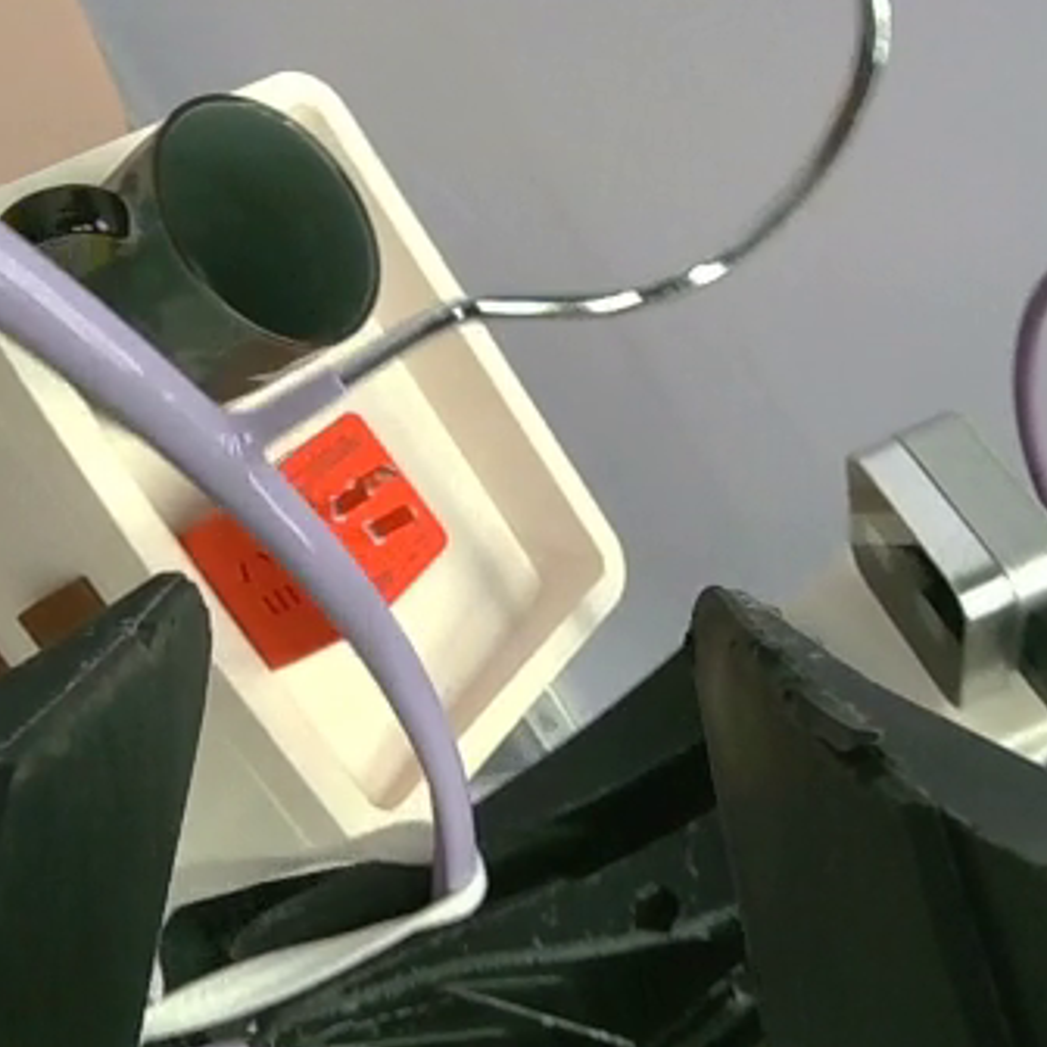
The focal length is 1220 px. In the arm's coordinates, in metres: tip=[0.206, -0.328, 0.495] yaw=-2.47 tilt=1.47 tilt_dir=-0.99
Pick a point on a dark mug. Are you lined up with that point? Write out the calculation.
Dark mug: at (229, 238)
Going straight down, the gripper lands at: (351, 644)
Error right in the image ≈ 0.058 m (measured parallel to the ground, though from here the point appears left of the landing spot)
Error up in the image ≈ 0.199 m
Image right, in the arm's axes = (cos(yaw), sin(yaw)) = (cos(-2.47), sin(-2.47)) = (-0.783, -0.622)
Image up, in the arm's axes = (-sin(yaw), cos(yaw)) = (0.622, -0.783)
Move = error right × image right + error up × image up = 0.058 × (-0.783, -0.622) + 0.199 × (0.622, -0.783) = (0.078, -0.192) m
Target = tip + move = (0.206, -0.328) + (0.078, -0.192) = (0.284, -0.520) m
Length of the move = √(0.078² + (-0.192)²) = 0.207 m
Lined up (within 0.02 m)? 0.207 ≥ 0.02, so no
